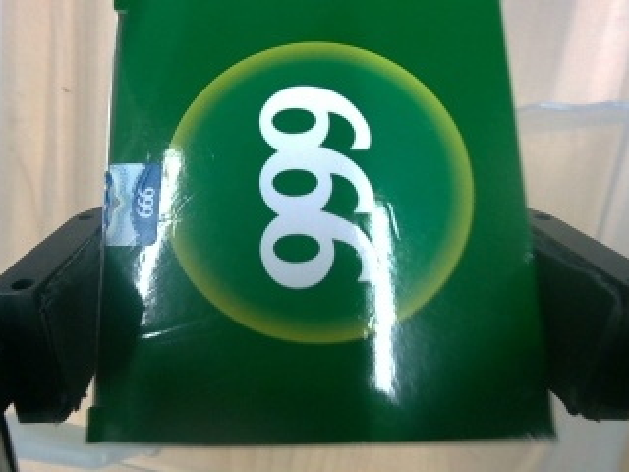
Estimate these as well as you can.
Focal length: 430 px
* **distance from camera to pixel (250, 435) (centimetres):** 7.5
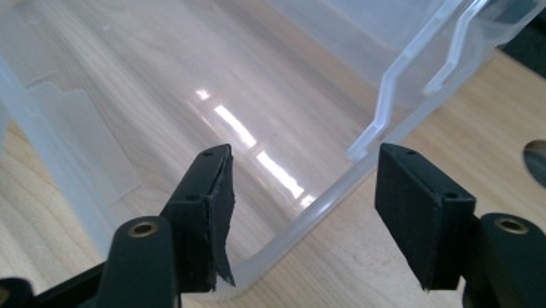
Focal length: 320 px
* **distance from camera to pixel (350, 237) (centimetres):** 20.3
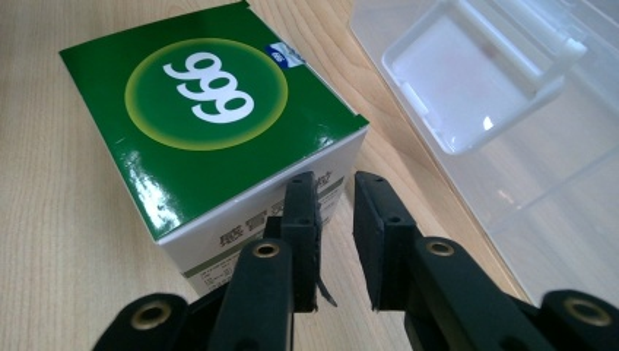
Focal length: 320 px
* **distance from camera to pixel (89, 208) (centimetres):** 16.0
